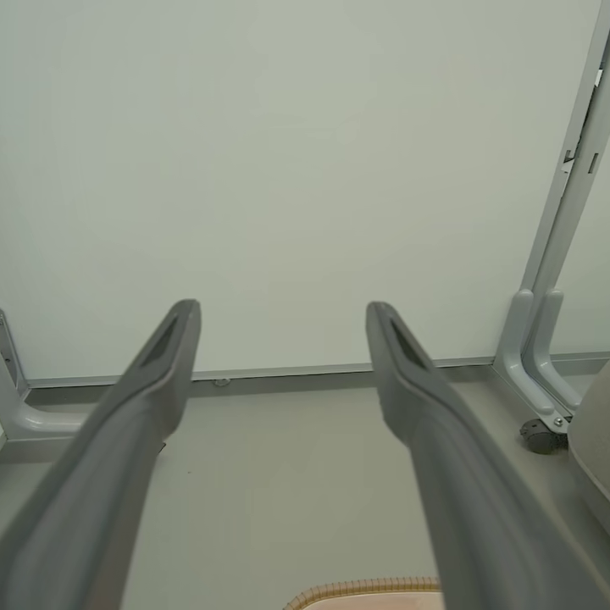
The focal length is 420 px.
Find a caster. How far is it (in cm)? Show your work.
Pixel: (543, 439)
Edge pixels: (521, 427), (557, 448)
Apparent size = √((557 − 521)² + (448 − 427)²) = 42 px
True size ≈ 7.0 cm
Distance from the camera = focal length × true size ÷ apparent size = 420 × 7.0 ÷ 42 = 70.0 cm
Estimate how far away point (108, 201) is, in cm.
63.0
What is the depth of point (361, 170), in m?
0.657
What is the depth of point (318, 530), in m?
0.603
